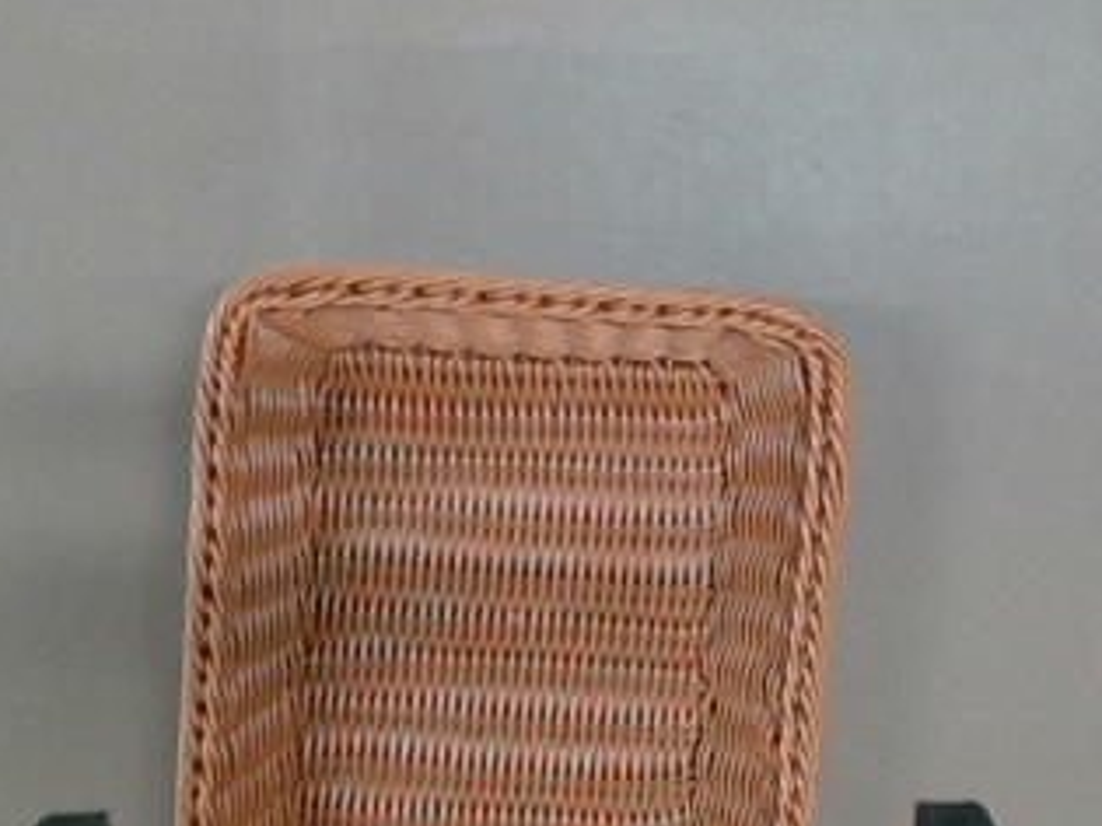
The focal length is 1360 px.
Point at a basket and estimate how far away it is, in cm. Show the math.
Location: (516, 523)
Opposite edges: (187, 692), (816, 729)
Apparent size = sqrt((816 - 187)^2 + (729 - 692)^2) = 630 px
Physical size: about 24.3 cm
Depth = focal length * physical size / apparent size = 1360 * 24.3 / 630 = 52.5 cm
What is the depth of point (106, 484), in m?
0.568
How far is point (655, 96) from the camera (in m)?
0.563
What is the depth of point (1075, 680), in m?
0.584
